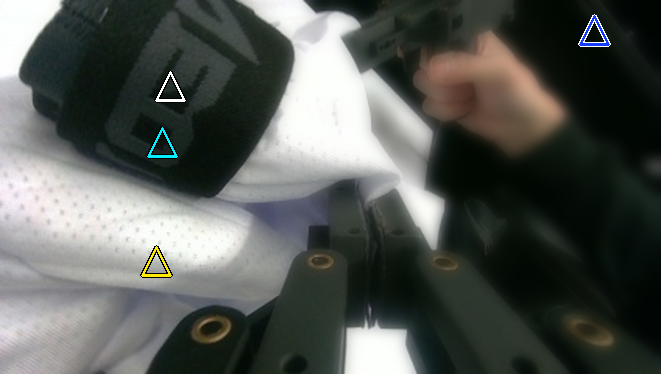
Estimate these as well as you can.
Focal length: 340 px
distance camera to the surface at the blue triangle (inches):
33.4
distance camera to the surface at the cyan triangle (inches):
3.2
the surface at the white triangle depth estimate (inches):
3.0
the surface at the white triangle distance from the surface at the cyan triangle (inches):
0.5
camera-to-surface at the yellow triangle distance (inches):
2.9
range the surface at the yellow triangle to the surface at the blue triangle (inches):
44.3
